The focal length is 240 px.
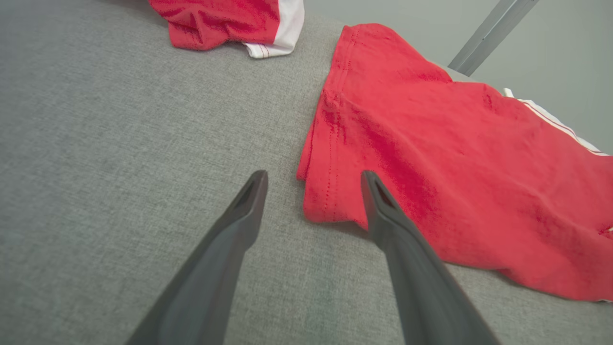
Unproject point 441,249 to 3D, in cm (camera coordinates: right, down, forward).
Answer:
(8.2, 5.2, 14.1)

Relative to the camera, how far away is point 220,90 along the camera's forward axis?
0.560 ft

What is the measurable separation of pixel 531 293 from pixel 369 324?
121 millimetres

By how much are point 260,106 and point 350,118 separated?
66 millimetres

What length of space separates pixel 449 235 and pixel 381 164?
0.195 feet

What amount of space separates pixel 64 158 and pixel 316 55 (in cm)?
20.9

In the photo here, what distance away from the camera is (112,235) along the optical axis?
106 millimetres

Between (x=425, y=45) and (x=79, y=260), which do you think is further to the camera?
(x=425, y=45)

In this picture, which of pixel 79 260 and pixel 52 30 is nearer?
pixel 79 260

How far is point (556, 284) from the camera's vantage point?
0.149 metres

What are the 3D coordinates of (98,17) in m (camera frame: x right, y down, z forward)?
(-0.176, -0.125, 0.187)

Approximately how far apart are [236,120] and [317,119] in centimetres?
5.6

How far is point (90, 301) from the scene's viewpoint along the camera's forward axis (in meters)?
0.093

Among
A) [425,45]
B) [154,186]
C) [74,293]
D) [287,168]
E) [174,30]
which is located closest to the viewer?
[74,293]

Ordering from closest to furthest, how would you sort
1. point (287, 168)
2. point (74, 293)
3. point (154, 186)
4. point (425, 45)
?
point (74, 293) → point (154, 186) → point (287, 168) → point (425, 45)

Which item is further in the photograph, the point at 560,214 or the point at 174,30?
the point at 174,30

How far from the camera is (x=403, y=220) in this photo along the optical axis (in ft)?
0.255

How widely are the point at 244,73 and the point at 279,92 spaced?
1.33 inches

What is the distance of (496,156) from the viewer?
0.686 ft

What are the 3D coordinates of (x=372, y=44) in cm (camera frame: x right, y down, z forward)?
(7.0, -12.8, 24.6)

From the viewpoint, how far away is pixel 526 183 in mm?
197

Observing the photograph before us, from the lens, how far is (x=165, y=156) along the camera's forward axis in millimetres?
132

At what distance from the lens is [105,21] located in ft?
0.609
